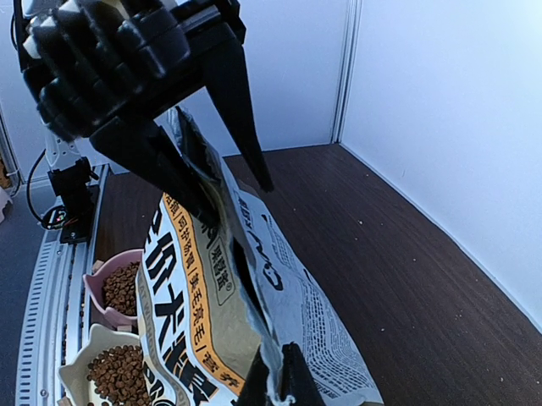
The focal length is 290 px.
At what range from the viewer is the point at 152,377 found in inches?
7.29

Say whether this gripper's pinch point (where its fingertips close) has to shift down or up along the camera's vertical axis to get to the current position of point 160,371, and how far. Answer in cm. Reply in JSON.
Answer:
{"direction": "down", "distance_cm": 6.6}

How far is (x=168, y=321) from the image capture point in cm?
16.7

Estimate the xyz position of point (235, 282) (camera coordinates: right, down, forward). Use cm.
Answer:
(-1.8, 3.7, 12.7)

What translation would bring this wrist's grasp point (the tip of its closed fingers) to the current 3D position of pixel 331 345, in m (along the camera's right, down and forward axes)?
(0.032, 0.032, 0.062)

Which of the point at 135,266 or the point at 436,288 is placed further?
the point at 436,288

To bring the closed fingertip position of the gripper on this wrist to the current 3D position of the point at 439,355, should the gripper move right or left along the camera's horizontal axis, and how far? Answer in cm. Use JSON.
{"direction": "right", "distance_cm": 24.1}

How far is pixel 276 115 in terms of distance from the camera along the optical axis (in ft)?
2.711

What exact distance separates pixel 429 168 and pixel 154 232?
2.044 feet

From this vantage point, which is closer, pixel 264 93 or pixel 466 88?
pixel 466 88

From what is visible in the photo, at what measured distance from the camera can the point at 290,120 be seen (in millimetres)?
855

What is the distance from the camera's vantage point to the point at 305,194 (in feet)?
2.146

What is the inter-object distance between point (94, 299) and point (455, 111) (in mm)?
739

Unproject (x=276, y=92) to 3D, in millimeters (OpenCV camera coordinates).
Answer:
(3, -311, 785)

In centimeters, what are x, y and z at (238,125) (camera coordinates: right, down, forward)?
(-1.7, -3.5, 13.0)

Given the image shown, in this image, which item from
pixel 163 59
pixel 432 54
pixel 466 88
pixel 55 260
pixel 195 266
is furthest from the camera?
pixel 432 54

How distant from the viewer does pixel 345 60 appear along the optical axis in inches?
31.13

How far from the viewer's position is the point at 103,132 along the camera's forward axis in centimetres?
11.0

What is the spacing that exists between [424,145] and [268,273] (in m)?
0.621

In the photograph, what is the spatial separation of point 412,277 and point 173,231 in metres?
0.430

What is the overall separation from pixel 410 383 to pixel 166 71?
0.425m

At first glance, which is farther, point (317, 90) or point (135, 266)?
point (317, 90)

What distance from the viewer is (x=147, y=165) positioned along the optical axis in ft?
0.409

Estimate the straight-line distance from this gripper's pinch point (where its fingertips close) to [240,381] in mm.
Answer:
38

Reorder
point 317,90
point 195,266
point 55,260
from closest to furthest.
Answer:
point 195,266
point 55,260
point 317,90

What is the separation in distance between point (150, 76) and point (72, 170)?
477mm

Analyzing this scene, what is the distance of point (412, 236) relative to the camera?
55.5 centimetres
